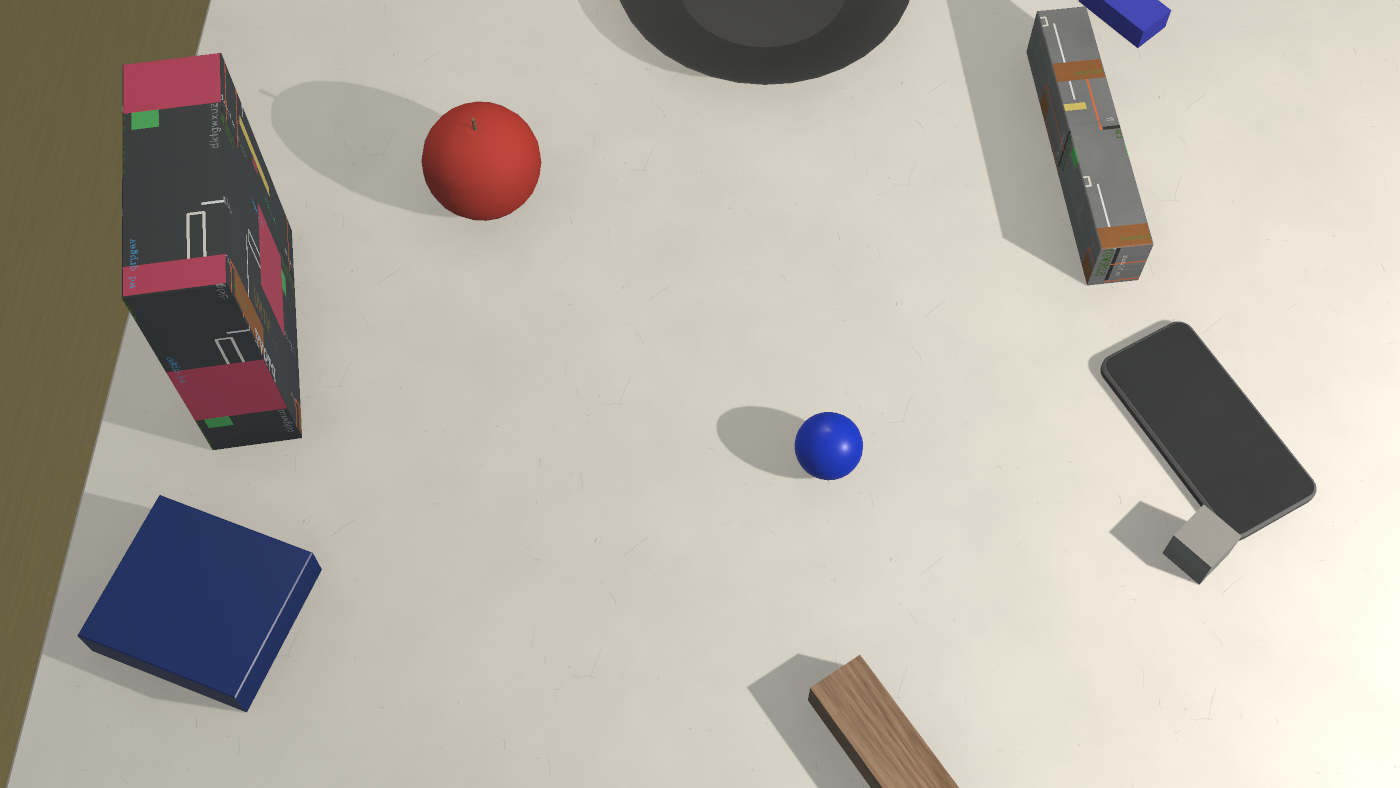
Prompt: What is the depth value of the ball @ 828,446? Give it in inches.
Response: I'd estimate 41.2 in.

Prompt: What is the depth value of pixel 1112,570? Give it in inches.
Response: I'd estimate 41.5 in.

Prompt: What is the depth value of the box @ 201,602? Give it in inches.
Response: I'd estimate 39.9 in.

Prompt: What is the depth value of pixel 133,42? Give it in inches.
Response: I'd estimate 89.7 in.

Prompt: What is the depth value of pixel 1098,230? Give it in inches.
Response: I'd estimate 43.8 in.

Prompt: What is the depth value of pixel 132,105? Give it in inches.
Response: I'd estimate 38.6 in.

